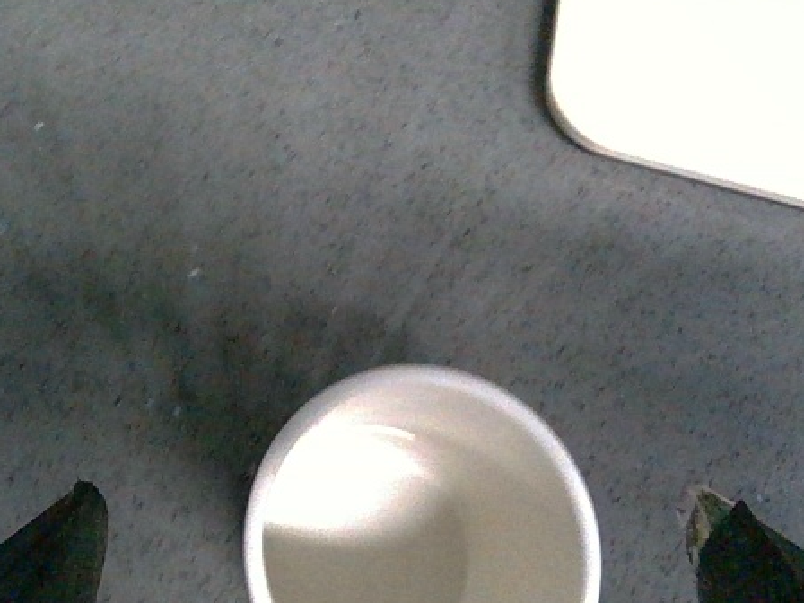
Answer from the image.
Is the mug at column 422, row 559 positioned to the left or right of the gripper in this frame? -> My answer: right.
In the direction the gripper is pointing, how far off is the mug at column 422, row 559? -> About 10.5 centimetres along the axis.
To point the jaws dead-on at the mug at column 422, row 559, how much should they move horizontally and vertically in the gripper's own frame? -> It's 2.5 centimetres right and 11.6 centimetres down.
